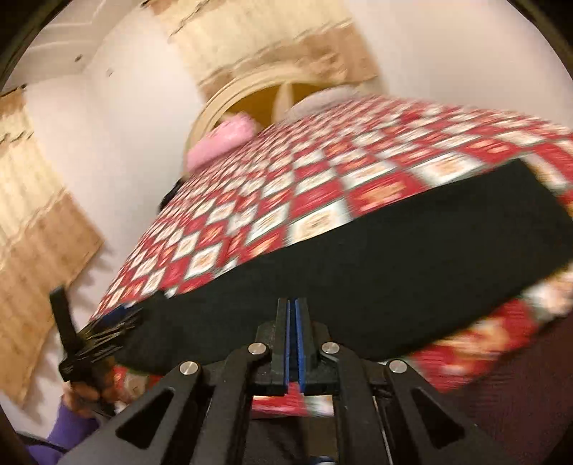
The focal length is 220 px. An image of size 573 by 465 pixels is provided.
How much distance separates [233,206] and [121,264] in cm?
157.2

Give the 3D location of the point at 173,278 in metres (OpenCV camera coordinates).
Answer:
(-0.261, 0.073, 0.450)

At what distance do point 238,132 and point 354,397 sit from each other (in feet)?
5.425

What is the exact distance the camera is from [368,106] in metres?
0.927

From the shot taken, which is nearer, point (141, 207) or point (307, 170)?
point (307, 170)

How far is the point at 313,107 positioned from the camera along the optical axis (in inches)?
52.12

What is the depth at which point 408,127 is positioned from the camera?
50.2 centimetres

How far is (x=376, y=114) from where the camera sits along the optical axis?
0.736 metres

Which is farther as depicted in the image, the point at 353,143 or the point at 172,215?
the point at 172,215

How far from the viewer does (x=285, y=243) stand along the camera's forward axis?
0.299m

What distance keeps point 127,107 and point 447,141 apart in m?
2.601

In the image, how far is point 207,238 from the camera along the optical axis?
51.8cm

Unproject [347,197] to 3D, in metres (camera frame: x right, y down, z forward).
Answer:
(0.083, -0.070, 0.301)

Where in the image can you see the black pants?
(376, 279)

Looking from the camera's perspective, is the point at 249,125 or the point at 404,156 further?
the point at 249,125

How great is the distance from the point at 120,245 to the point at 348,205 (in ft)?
6.527

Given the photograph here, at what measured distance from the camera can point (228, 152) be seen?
4.747ft

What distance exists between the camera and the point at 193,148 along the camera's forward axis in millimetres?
1528
